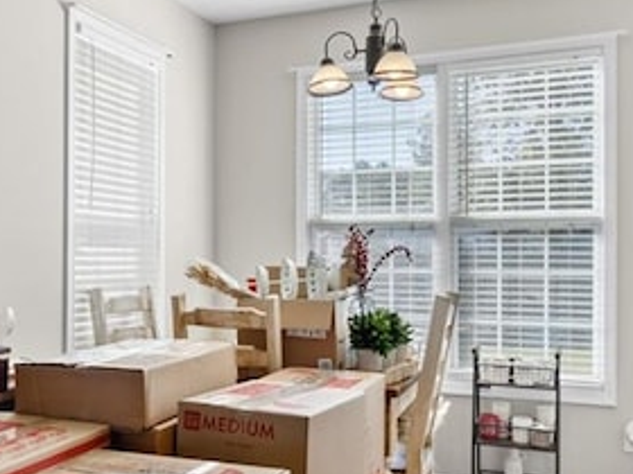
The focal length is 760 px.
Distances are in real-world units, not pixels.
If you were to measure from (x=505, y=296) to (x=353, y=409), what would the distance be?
8.66 feet

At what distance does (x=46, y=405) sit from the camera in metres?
1.71

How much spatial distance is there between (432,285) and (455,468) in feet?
3.40

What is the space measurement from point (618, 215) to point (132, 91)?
2614mm

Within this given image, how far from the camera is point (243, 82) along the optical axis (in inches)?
192

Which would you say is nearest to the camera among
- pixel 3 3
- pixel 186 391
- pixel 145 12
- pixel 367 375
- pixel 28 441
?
pixel 28 441

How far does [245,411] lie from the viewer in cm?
164

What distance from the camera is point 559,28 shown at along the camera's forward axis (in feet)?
14.1

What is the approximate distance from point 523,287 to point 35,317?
2.61 metres

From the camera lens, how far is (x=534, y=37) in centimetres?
433

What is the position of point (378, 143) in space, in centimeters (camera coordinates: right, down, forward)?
(35, -55, 464)

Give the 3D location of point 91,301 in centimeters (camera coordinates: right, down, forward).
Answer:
(-99, 28, 323)

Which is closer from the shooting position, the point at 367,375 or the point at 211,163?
the point at 367,375

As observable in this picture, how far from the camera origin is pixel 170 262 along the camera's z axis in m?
4.34

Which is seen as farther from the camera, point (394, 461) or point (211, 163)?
point (211, 163)

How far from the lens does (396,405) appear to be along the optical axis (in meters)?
2.75

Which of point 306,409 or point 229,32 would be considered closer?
point 306,409

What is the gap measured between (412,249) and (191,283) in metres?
1.32

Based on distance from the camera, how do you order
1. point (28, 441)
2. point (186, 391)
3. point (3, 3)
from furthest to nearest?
point (3, 3) → point (186, 391) → point (28, 441)

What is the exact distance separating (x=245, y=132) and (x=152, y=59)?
0.88 m

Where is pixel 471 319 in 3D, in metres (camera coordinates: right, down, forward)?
(0.85, 0.47, 4.40)

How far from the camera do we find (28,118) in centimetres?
320

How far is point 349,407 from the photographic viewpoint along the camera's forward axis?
1.85 metres
